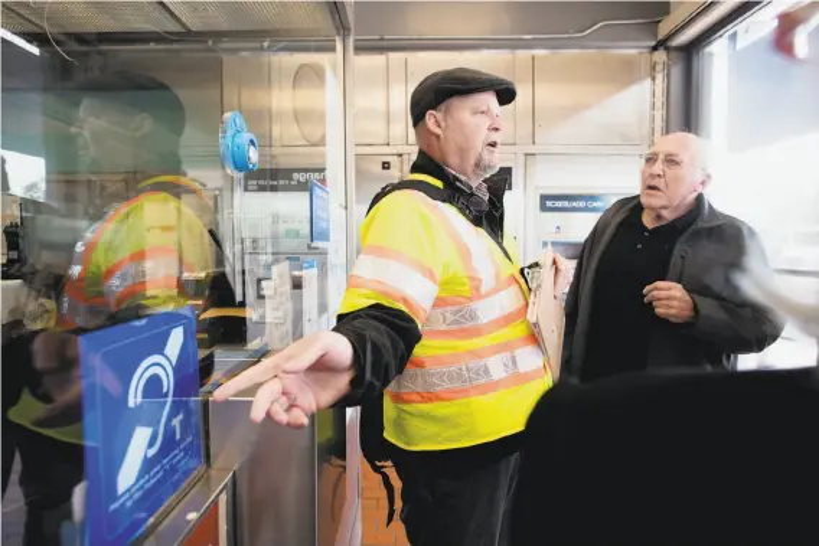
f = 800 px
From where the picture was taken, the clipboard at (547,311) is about 178.9cm away.
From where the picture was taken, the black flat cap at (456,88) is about 180.3cm away.
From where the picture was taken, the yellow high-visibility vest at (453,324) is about 168.9cm away.
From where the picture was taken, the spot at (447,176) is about 180.6cm away.
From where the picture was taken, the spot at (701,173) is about 256.4cm away.
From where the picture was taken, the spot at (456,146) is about 182.8cm away.
